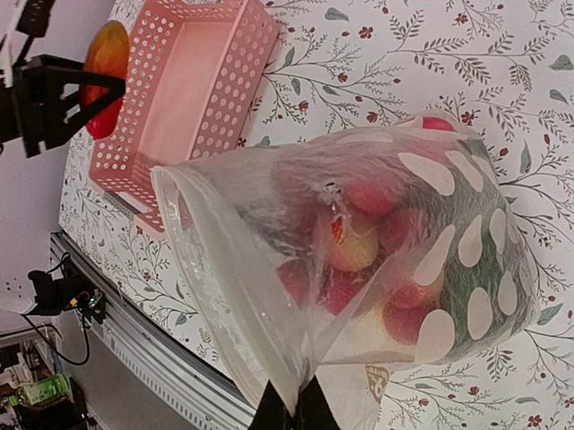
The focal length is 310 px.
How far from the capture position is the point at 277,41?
33.3cm

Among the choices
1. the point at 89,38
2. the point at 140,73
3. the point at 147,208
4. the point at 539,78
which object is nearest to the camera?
the point at 539,78

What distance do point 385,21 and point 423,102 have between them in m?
0.105

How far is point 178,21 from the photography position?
39.0 centimetres

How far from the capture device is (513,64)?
22.0 cm

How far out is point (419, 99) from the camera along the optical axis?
0.268 meters

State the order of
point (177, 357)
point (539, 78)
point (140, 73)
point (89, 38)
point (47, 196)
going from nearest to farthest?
point (539, 78)
point (140, 73)
point (177, 357)
point (89, 38)
point (47, 196)

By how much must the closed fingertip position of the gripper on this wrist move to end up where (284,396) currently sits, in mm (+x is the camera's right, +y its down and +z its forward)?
(-2, -6, -25)

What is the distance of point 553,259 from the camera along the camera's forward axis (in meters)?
0.212

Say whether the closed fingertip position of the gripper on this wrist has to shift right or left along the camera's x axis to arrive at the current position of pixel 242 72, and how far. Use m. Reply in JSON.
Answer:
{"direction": "left", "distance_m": 0.051}

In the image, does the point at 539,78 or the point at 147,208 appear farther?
the point at 147,208

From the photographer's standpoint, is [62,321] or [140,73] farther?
[62,321]

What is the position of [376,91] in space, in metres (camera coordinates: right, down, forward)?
(0.089, -0.124, 0.286)

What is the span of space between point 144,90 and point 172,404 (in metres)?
0.530

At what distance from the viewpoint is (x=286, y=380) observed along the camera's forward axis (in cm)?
7.7

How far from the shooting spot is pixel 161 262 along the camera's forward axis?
0.428m

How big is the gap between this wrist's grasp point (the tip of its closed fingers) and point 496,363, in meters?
0.273

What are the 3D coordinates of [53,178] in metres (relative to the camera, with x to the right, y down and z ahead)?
(-0.592, -0.087, 0.610)

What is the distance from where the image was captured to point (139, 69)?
38.3 cm

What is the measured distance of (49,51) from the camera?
0.481m

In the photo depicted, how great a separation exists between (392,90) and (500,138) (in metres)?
0.118

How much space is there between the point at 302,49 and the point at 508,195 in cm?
27.0

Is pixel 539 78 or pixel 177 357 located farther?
pixel 177 357

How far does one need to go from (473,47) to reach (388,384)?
36.5cm

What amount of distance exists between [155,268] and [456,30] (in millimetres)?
505

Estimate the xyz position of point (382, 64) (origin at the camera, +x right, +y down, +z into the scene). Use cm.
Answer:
(9.7, -15.4, 28.1)

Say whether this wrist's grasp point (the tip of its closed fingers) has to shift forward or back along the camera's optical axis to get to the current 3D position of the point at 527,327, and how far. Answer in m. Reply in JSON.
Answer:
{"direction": "forward", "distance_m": 0.128}
